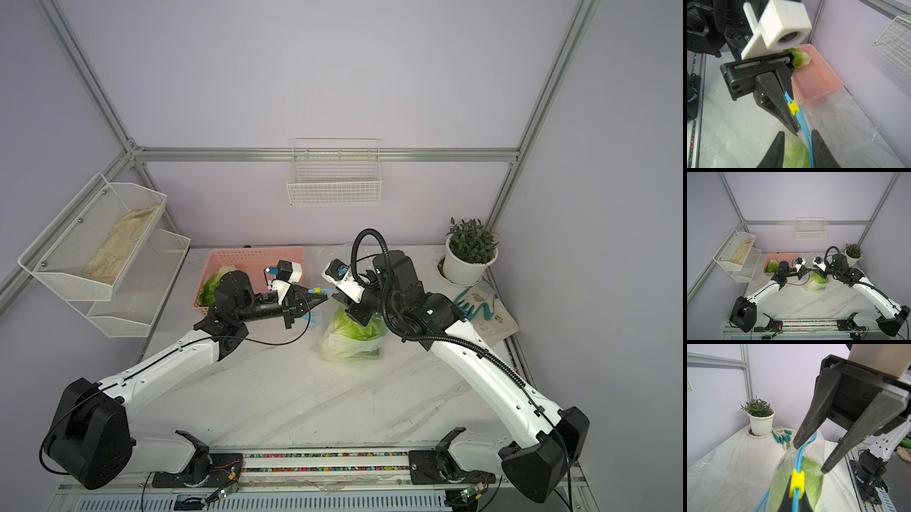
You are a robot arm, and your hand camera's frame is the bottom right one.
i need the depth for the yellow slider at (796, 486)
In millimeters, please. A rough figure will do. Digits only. 76
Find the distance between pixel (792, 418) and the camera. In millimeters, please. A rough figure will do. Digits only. 738
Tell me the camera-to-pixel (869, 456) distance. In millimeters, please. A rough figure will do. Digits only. 398
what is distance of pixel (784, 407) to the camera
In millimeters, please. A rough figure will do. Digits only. 710
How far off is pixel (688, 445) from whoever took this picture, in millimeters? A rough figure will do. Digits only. 396
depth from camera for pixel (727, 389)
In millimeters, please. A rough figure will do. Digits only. 529
